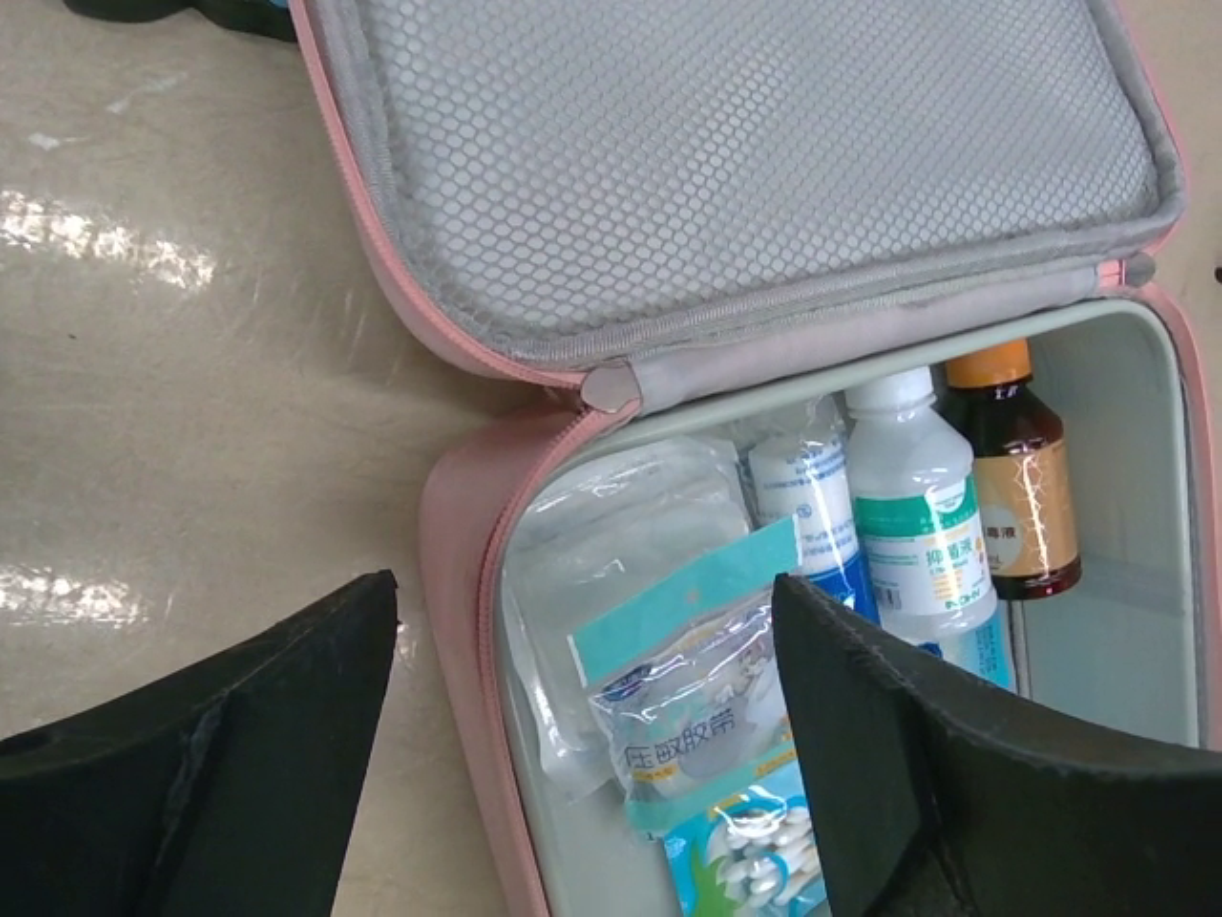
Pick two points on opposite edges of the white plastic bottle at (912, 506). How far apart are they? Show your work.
Actual size: about 4.0 cm
Edges: (856, 516), (975, 496)
Size in the image = sqrt((975 - 856)^2 + (516 - 496)^2) = 121 px
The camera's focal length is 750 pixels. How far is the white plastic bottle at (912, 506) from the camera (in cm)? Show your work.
Depth = focal length * actual size / size in the image = 750 * 4.0 / 121 = 24.8 cm
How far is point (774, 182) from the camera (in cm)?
18.1
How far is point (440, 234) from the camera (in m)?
0.160
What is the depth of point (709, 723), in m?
0.230
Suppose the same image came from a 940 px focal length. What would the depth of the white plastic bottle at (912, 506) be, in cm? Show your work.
Depth = focal length * actual size / size in the image = 940 * 4.0 / 121 = 31.1 cm
